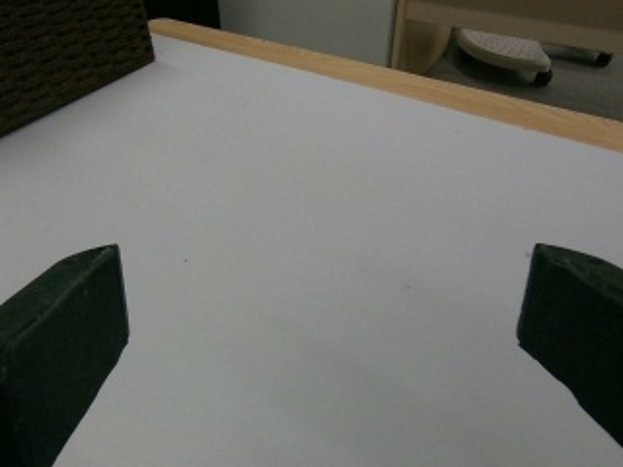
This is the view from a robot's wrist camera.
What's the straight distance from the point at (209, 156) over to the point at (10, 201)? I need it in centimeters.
Roughly 16.3 cm
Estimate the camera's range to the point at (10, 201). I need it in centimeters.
Roughly 32.3 cm
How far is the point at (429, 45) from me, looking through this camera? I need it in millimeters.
Roughly 1644 mm
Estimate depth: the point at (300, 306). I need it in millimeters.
Roughly 251 mm
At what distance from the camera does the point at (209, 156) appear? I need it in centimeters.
Roughly 36.2 cm
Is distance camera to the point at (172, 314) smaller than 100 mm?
Nope
